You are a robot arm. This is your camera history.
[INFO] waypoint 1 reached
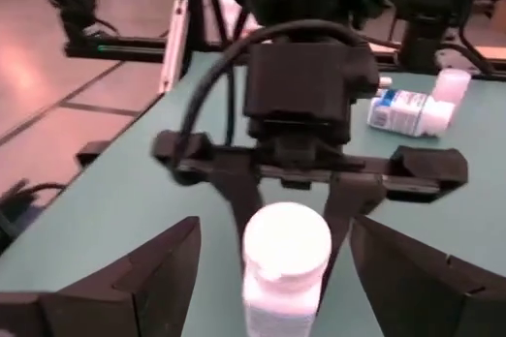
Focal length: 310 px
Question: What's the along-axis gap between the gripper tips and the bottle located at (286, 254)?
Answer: 1.4 cm

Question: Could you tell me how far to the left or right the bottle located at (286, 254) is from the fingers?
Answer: right: 0.7 cm

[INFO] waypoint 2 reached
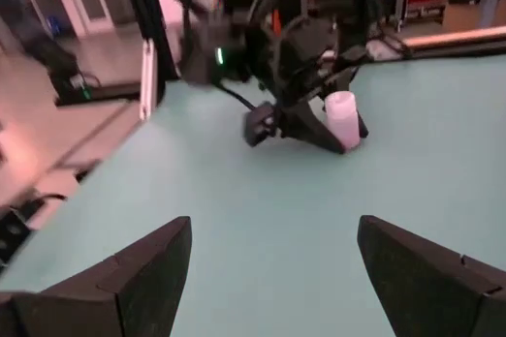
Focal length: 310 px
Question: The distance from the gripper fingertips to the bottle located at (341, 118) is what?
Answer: 26.3 cm

